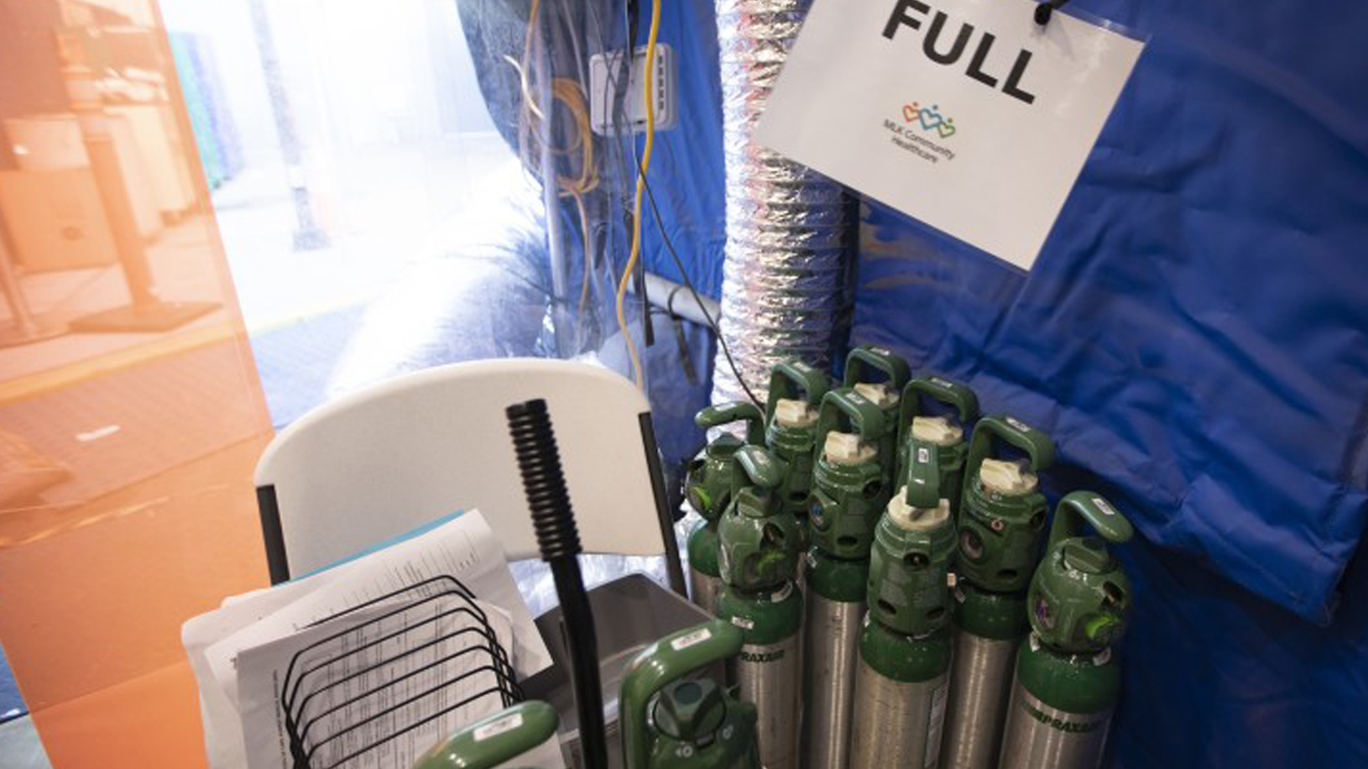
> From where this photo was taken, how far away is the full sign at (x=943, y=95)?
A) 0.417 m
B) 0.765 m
B
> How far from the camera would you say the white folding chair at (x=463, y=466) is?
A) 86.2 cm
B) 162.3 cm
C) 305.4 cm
A
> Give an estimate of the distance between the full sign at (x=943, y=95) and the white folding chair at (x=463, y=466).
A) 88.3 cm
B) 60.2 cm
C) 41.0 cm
B
